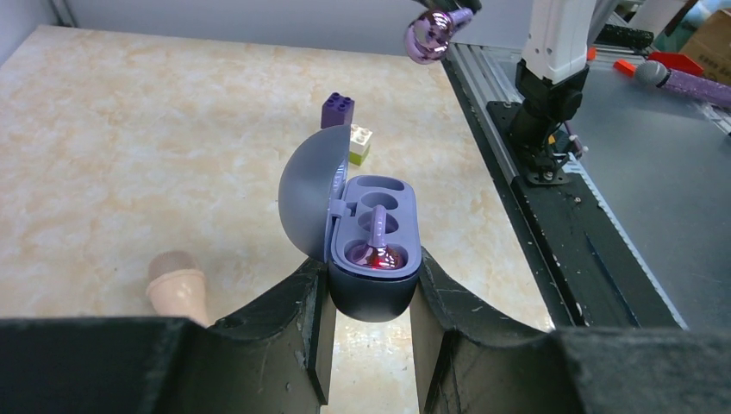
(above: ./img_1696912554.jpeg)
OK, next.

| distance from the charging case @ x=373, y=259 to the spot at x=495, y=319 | 38 millimeters |
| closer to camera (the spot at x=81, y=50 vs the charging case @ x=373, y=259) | The charging case @ x=373, y=259 |
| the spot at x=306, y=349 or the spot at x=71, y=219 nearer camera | The spot at x=306, y=349 |
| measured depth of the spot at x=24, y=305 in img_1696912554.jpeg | 337 millimeters |
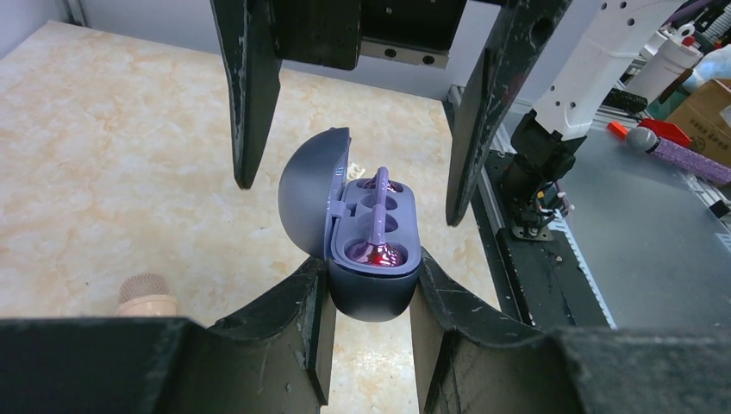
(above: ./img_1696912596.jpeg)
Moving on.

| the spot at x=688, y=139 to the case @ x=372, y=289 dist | 1076 millimeters |
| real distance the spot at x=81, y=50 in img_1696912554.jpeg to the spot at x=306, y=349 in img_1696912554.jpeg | 731 millimeters |
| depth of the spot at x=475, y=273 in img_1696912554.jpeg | 436 millimeters |
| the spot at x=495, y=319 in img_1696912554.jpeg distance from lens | 80 millimeters |
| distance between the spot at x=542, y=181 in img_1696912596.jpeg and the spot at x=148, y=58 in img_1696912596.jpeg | 668 millimeters |
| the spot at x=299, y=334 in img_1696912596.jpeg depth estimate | 79 millimeters |
